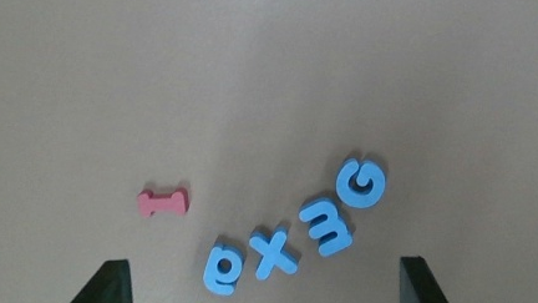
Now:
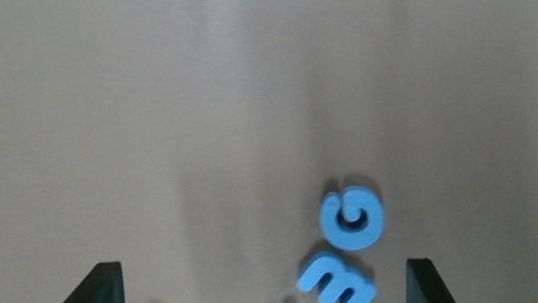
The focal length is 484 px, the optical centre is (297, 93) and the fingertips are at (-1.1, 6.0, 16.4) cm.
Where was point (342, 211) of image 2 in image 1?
[356, 175]
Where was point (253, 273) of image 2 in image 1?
[269, 192]
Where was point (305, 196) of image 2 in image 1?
[333, 153]
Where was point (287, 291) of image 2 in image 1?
[286, 216]
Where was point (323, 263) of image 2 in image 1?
[324, 206]
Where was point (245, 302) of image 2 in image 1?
[251, 212]
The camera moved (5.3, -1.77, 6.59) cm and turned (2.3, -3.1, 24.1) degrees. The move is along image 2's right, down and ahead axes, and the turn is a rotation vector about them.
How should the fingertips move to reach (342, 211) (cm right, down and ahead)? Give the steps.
Match in image 1: (356, 175)
Lens distortion: small
Corrected for the turn = (356, 175) rotated by (-2.3, 3.1, -24.1) degrees = (415, 158)
Shift in x = 415 − 342 = 73 px
Pixels from centre = 415 − 297 = 118 px
Depth = (focal length × move right − pixels from centre × move ahead) ÷ shift = (484 × 5.3 − 118 × 6.59) ÷ 73 = (2565.2 − 777.62) ÷ 73 = 1787.58 ÷ 73 = 24.5 cm
Right of the camera = (x − centre x) × depth ÷ focal length = (342 − 297) × 24.5 ÷ 484 = 2.3 cm
Down from the camera = (y − centre y) × depth ÷ focal length = (211 − 93) × 24.5 ÷ 484 = 6.0 cm
From the fingertips = (right, down, depth) − fingertips = (2.3, 6.0, 24.5) − (-1.1, 6.0, 16.4) = (3.4, 0.0, 8.1) cm
If I closed now, would that point be between the fingertips? no
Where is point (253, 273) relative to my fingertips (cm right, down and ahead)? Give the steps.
Match in image 1: (269, 192)
Lens distortion: small
Corrected for the turn = (269, 192) rotated by (-2.3, 3.1, -24.1) degrees = (342, 209)
Shift in x = 342 − 253 = 89 px
Pixels from centre = 342 − 297 = 45 px
Depth = (focal length × move right − pixels from centre × move ahead) ÷ shift = (484 × 5.3 − 45 × 6.59) ÷ 89 = (2565.2 − 296.55) ÷ 89 = 2268.65 ÷ 89 = 25.5 cm
Right of the camera = (x − centre x) × depth ÷ focal length = (253 − 297) × 25.5 ÷ 484 = -2.3 cm
Down from the camera = (y − centre y) × depth ÷ focal length = (273 − 93) × 25.5 ÷ 484 = 9.5 cm
From the fingertips = (right, down, depth) − fingertips = (-2.3, 9.5, 25.5) − (-1.1, 6.0, 16.4) = (-1.2, 3.5, 9.1) cm
If I closed now, would that point be between the fingertips? no
